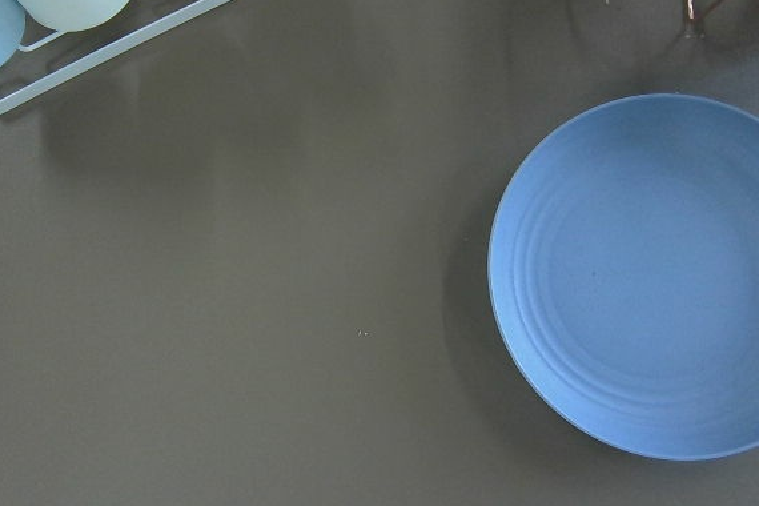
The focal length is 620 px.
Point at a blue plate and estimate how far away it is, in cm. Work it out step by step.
Position in the image: (623, 243)
Opposite edges: (623, 99), (623, 449)
Size in the image = 449 - 99 = 350 px
True size ≈ 21.9 cm
Depth = focal length · true size / size in the image = 620 · 21.9 / 350 = 38.8 cm
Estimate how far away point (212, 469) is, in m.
0.405
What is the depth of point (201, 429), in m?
0.408
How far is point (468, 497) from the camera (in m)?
0.396
